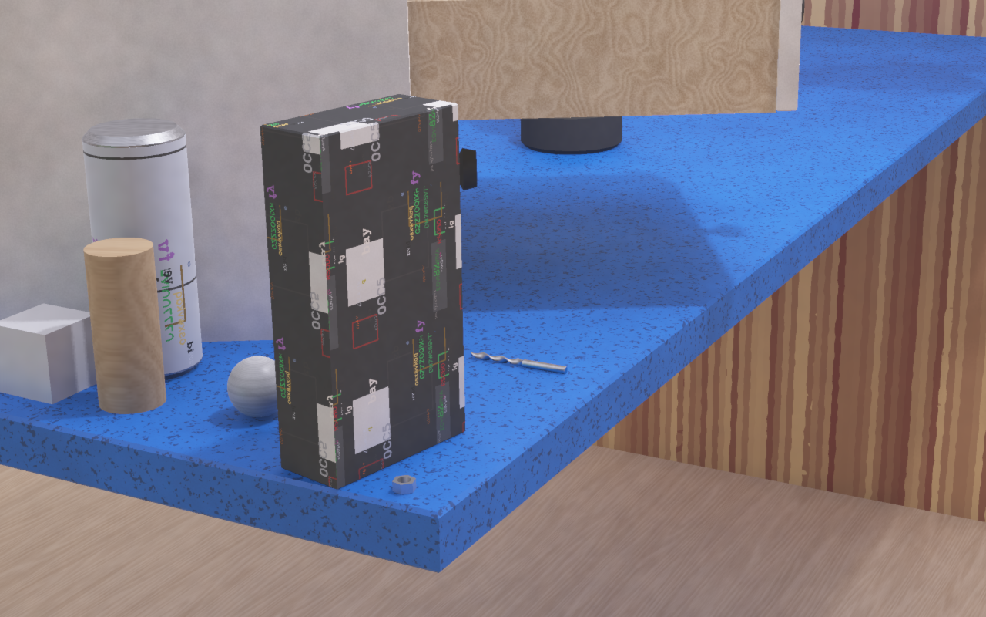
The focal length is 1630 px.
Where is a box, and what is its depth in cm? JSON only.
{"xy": [365, 284], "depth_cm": 73.0}
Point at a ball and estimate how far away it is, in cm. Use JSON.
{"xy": [253, 386], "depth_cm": 81.0}
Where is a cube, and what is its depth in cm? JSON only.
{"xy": [46, 353], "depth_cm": 84.0}
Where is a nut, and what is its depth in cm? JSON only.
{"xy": [404, 484], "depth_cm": 73.6}
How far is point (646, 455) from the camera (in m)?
2.266
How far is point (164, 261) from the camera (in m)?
0.856
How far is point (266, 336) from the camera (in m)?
0.937
